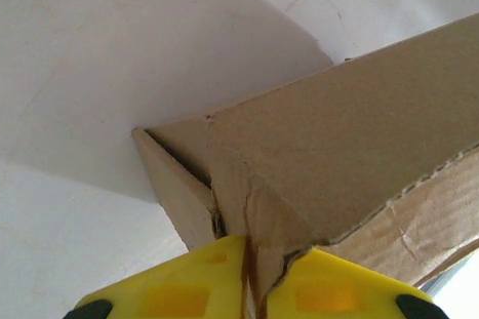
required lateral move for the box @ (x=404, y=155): right
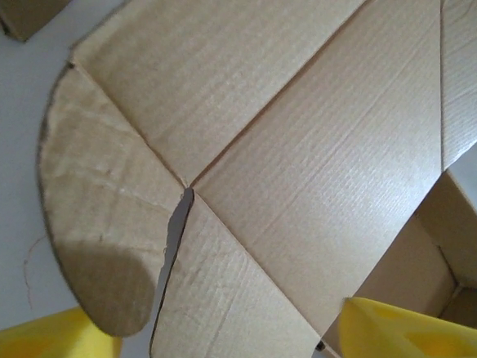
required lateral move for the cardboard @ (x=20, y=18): left
